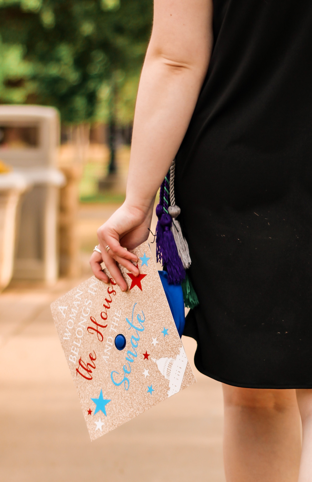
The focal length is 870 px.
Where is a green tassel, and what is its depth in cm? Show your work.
Location: (189, 293)
Opposite edges: (186, 271), (192, 308)
Size in pixels = √((192 - 186)² + (308 - 271)²) = 37 px
Real size ≈ 6.4 cm
Distance from the camera = focal length · real size / size in pixels = 870 · 6.4 / 37 = 150.5 cm
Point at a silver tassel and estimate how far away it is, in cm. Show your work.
Location: (177, 224)
Opposite edges: (174, 159), (185, 268)
Size in pixels = √((185 - 174)² + (268 - 159)²) = 110 px
Real size ≈ 18.6 cm
Distance from the camera = focal length · real size / size in pixels = 870 · 18.6 / 110 = 147.1 cm
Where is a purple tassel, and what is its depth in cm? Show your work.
Location: (167, 240)
Opposite edges: (164, 178), (174, 283)
Size in pixels = √((174 - 164)² + (283 - 178)²) = 105 px
Real size ≈ 18.0 cm
Distance from the camera = focal length · real size / size in pixels = 870 · 18.0 / 105 = 149.1 cm
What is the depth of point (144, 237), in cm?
149.8
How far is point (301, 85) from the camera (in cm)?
137.1
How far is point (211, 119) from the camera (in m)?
1.405
